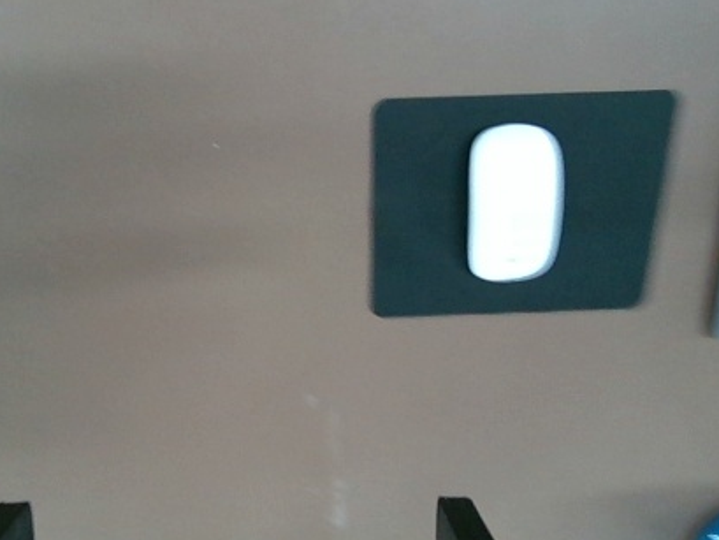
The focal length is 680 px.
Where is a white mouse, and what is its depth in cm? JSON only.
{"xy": [515, 167], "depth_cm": 45.5}
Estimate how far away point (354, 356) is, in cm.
52.3
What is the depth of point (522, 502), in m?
0.578
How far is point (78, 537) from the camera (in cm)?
58.8
